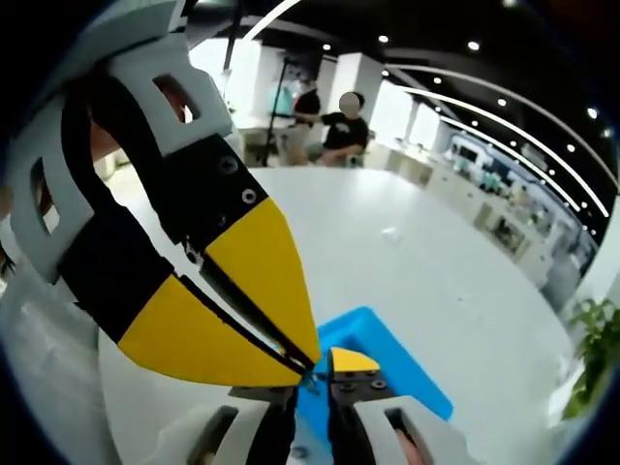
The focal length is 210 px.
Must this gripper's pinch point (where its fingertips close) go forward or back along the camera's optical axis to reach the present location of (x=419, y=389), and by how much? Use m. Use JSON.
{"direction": "forward", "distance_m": 0.035}

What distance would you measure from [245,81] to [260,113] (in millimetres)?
667

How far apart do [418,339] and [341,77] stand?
3.716 meters

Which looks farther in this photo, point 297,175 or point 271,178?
point 297,175

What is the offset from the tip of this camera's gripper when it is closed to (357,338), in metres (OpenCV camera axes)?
(0.052, 0.050, 0.104)

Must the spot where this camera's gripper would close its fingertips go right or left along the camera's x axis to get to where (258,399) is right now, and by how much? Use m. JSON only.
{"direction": "left", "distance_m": 0.024}

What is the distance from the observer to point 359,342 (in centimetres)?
22.7

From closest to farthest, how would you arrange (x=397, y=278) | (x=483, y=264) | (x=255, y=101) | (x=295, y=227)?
(x=397, y=278), (x=295, y=227), (x=483, y=264), (x=255, y=101)

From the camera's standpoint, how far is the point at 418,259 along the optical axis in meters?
0.419

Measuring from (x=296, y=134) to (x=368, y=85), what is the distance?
194.6cm

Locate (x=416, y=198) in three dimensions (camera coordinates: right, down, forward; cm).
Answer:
(43.9, -20.6, 77.5)

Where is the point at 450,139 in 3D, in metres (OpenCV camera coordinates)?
(3.591, -2.766, 3.897)

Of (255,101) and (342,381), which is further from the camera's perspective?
(255,101)

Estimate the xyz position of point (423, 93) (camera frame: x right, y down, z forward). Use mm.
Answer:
(2397, -3292, 3004)

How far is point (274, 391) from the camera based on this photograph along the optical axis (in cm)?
6.4

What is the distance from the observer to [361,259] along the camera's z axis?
0.380m

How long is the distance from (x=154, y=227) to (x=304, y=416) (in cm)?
41.9

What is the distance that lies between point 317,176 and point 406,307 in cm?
54.5

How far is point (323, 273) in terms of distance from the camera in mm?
332

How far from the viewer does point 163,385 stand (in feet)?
0.462

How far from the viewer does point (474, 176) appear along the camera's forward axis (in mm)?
3179

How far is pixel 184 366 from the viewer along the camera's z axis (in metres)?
0.035

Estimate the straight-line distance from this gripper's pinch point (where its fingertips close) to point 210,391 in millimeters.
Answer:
145

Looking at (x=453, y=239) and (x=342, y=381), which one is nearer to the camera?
(x=342, y=381)

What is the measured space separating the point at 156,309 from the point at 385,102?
15.525 ft

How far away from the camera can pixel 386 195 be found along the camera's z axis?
703mm

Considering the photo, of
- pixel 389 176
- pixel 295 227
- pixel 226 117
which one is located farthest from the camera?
pixel 389 176
